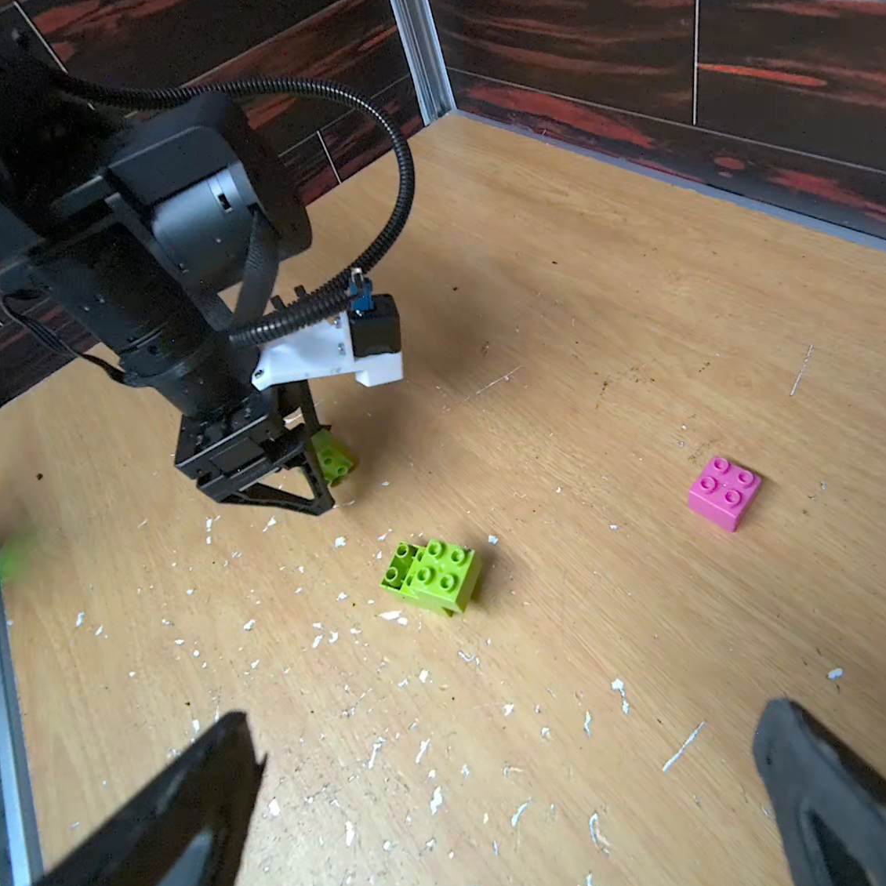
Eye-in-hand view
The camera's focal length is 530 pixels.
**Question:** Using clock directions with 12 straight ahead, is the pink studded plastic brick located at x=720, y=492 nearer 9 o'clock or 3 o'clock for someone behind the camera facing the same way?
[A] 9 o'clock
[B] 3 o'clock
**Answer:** B

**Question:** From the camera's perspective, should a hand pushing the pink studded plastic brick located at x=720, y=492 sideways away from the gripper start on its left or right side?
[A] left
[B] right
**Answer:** A

